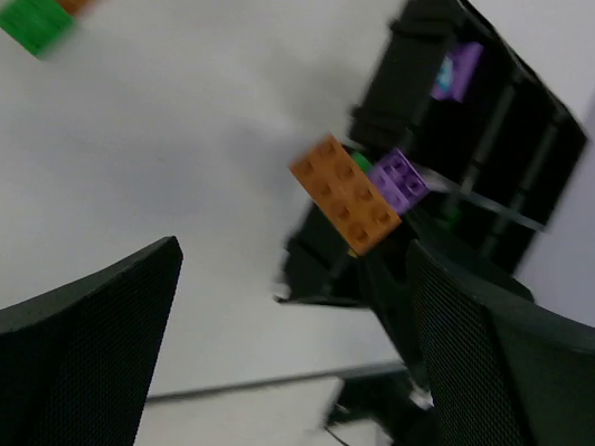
Suppose the small purple lego located at (x=397, y=180) gets carried past the bottom green brick located at (x=32, y=18) to its far side. Would it go right or left across the image? left
If the small purple lego located at (x=397, y=180)'s image x-coordinate (increasing rightward) were mistakenly reported using the bottom green brick located at (x=32, y=18)'s, would the value be too small or too large? too small
In a NumPy image array indexed as img[row, col] with row 0 at the top, is the row index of the bottom green brick located at (x=32, y=18) larger than that of the small purple lego located at (x=397, y=180)? no
